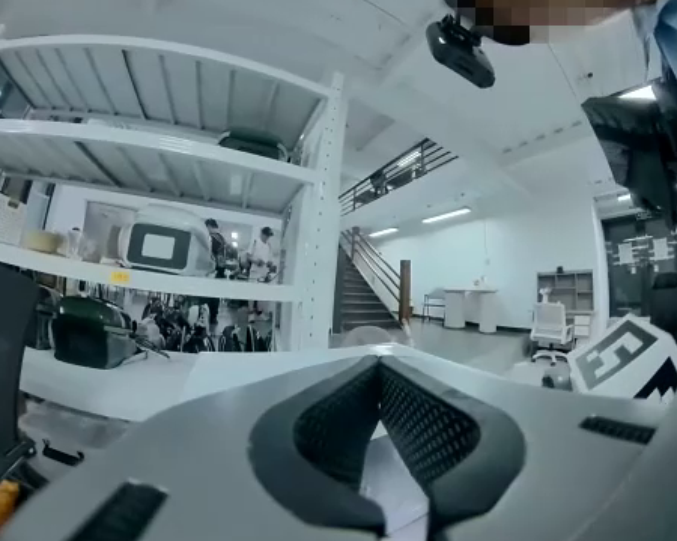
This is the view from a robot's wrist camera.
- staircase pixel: [363, 287]
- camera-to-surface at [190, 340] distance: 4.2 feet
